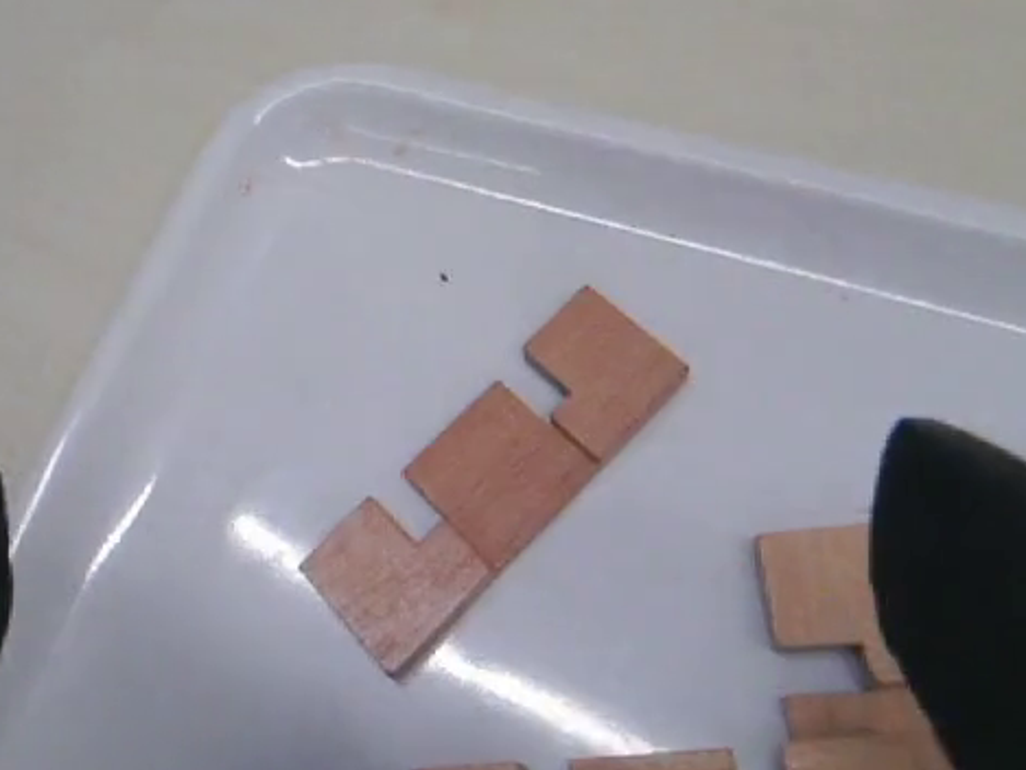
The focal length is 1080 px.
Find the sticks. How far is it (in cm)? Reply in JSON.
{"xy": [499, 475], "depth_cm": 20.1}
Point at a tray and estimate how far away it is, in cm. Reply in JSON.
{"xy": [337, 132], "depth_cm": 24.0}
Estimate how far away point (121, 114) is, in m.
0.258
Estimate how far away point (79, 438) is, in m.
0.218
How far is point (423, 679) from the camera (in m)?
0.188
